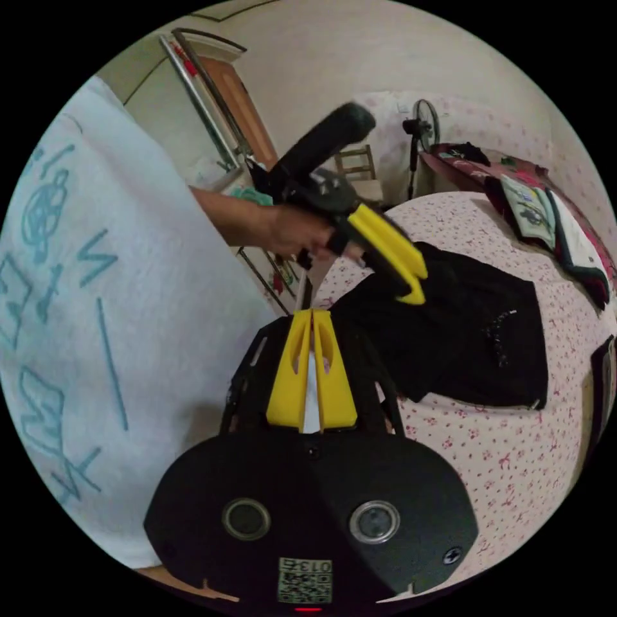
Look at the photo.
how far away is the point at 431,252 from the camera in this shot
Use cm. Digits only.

35.7

